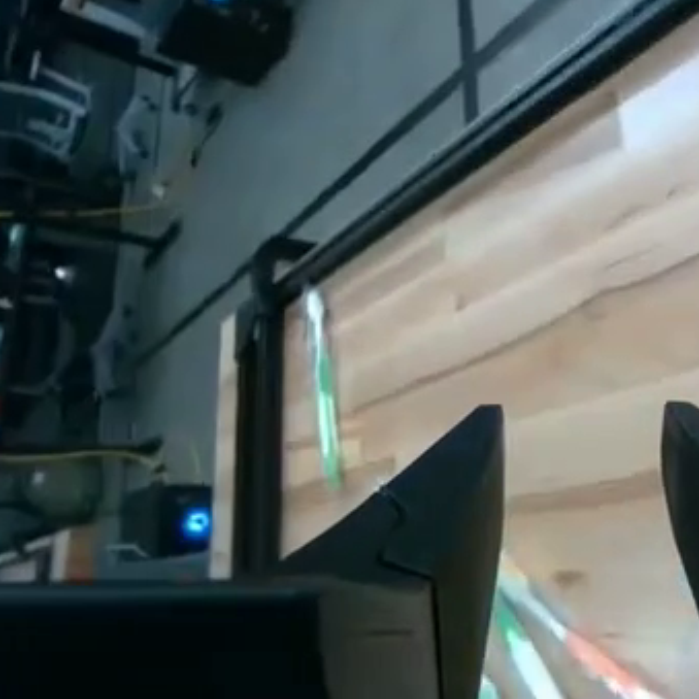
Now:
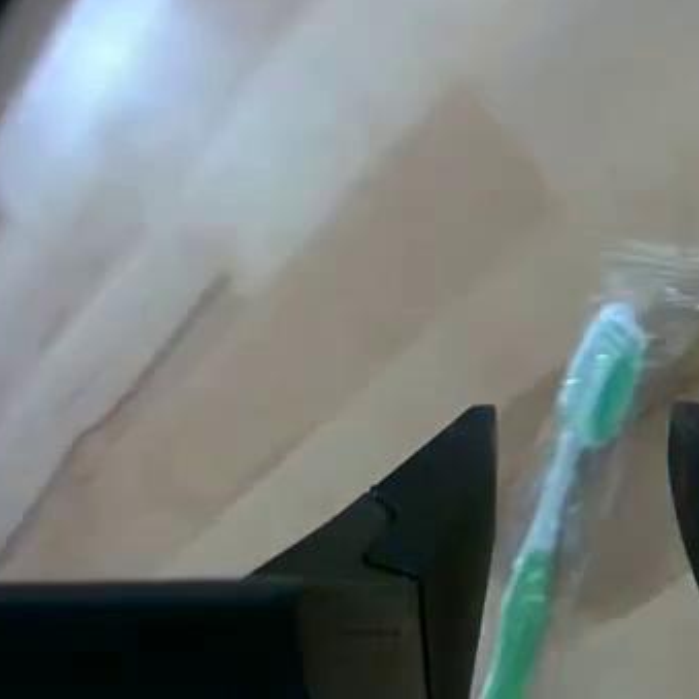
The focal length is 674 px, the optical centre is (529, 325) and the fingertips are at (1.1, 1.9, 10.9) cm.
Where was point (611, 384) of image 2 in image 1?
out of view
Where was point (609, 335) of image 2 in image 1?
out of view
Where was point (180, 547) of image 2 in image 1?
[645, 382]
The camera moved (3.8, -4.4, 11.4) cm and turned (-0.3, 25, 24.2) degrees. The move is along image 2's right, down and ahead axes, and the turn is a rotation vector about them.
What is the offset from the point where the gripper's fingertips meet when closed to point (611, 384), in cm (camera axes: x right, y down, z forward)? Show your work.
Match in image 1: out of view, so can't triangulate
Estimated depth ≈ 15.5 cm
Right of the camera = (x - centre x) * depth / focal length = (611 - 529) * 15.5 / 674 = 1.9 cm
Down from the camera = (y - centre y) * depth / focal length = (384 - 325) * 15.5 / 674 = 1.4 cm
Offset = (right, down, depth) - fingertips = (1.9, 1.4, 15.5) - (1.1, 1.9, 10.9) = (0.8, -0.5, 4.6) cm
Between the fingers? no
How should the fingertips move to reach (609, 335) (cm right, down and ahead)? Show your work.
Match in image 1: out of view, so can't triangulate
Estimated depth ≈ 15.6 cm
Right of the camera = (x - centre x) * depth / focal length = (609 - 529) * 15.6 / 674 = 1.9 cm
Down from the camera = (y - centre y) * depth / focal length = (335 - 325) * 15.6 / 674 = 0.2 cm
Offset = (right, down, depth) - fingertips = (1.9, 0.2, 15.6) - (1.1, 1.9, 10.9) = (0.8, -1.7, 4.7) cm
Between the fingers? no
